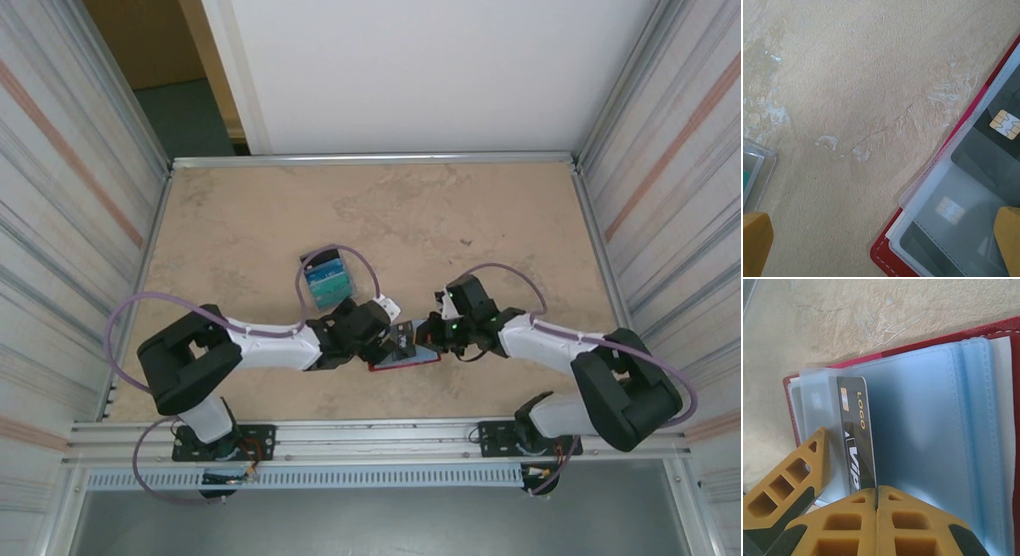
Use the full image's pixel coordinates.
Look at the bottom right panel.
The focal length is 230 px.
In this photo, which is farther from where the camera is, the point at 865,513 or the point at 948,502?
the point at 948,502

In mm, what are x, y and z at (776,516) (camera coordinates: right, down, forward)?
(-50, 47, 106)

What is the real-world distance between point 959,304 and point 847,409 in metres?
0.062

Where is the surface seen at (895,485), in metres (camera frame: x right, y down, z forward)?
(0.007, 0.033, 0.112)

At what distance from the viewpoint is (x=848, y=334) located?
0.118m

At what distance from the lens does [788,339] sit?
160 millimetres

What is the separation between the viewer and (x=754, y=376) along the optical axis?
0.726 ft

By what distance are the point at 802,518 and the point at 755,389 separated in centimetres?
20.0

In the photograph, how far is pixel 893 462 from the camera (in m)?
0.109

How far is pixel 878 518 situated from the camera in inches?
2.63

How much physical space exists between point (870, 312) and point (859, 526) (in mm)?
90

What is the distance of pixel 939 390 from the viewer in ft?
0.273

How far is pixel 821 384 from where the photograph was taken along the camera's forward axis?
129mm

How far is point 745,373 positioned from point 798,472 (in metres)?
0.168

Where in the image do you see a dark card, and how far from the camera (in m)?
(857, 435), 0.101 m

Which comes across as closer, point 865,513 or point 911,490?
point 865,513

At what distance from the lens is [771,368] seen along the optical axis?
0.623 feet

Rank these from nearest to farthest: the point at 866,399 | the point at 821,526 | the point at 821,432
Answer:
the point at 821,526
the point at 866,399
the point at 821,432
